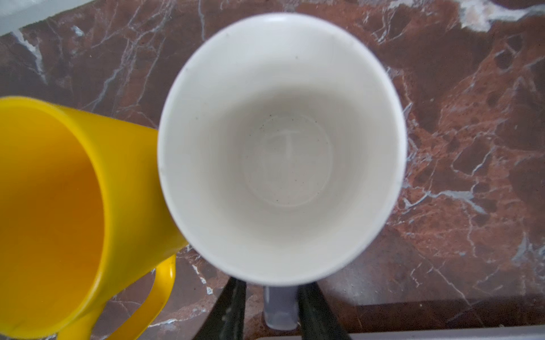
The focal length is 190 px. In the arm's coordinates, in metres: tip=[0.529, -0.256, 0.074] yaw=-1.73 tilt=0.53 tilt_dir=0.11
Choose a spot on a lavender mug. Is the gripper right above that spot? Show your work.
Lavender mug: pixel (280, 147)
Spot straight below the gripper: (269, 279)
Offset right in the picture: about 0.001 m
Offset up in the picture: about 0.068 m
Picture right, in the arm's axes = (cos(yaw), sin(yaw)) = (cos(-1.73), sin(-1.73)) = (-0.159, -0.987)
Picture up, in the arm's axes = (-sin(yaw), cos(yaw)) = (0.987, -0.159)
Move = offset right * picture right + offset up * picture up = 0.001 * (-0.159, -0.987) + 0.068 * (0.987, -0.159) = (0.067, -0.012) m
Target = tip + move = (0.529, -0.256) + (0.067, -0.012) = (0.596, -0.268) m
Length of the move = sqrt(0.067^2 + (-0.012)^2) = 0.068 m
Lined up (within 0.02 m)? 0.068 >= 0.02, so no
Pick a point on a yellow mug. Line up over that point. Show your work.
Yellow mug: pixel (59, 206)
Spot straight below the gripper: (269, 279)
Offset right in the picture: about -0.111 m
Offset up in the picture: about 0.033 m
Picture right, in the arm's axes = (cos(yaw), sin(yaw)) = (cos(-1.73), sin(-1.73)) = (-0.159, -0.987)
Picture up, in the arm's axes = (-sin(yaw), cos(yaw)) = (0.987, -0.159)
Move = offset right * picture right + offset up * picture up = -0.111 * (-0.159, -0.987) + 0.033 * (0.987, -0.159) = (0.050, 0.104) m
Target = tip + move = (0.529, -0.256) + (0.050, 0.104) = (0.579, -0.152) m
Length of the move = sqrt(0.050^2 + 0.104^2) = 0.115 m
Lined up already (within 0.02 m)? 0.115 >= 0.02, so no
